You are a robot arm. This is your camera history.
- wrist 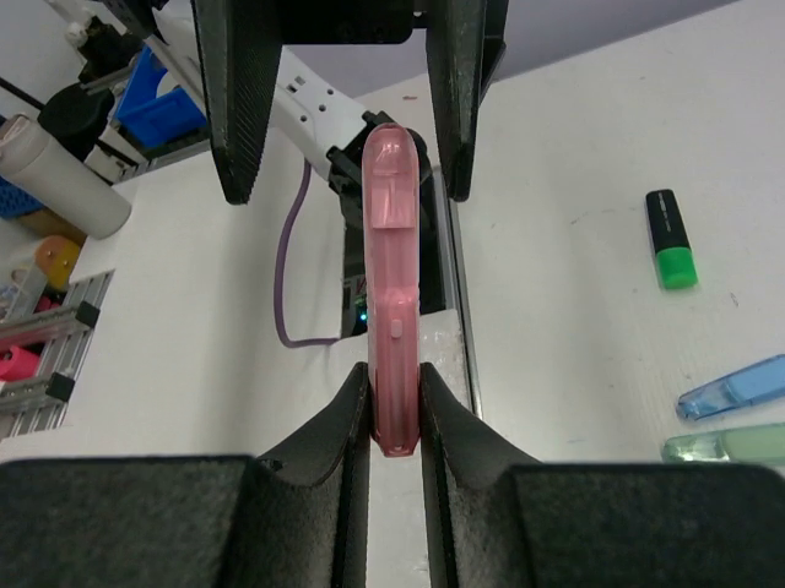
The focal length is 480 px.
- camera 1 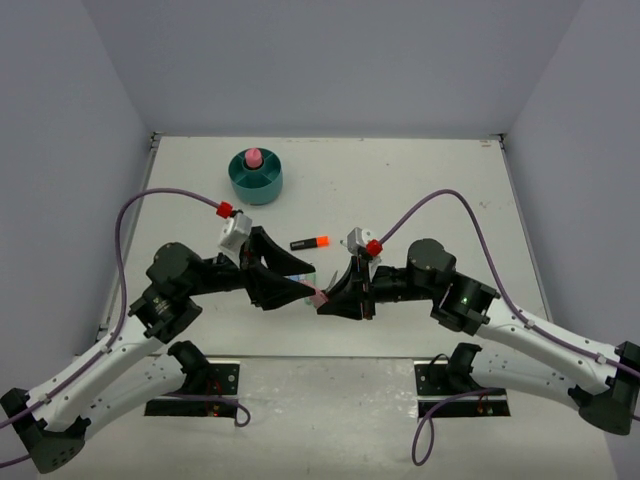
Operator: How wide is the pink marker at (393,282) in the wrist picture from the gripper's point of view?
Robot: Probably around 0.012 m.
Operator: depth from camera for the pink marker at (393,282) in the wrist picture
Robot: That's 0.111 m.
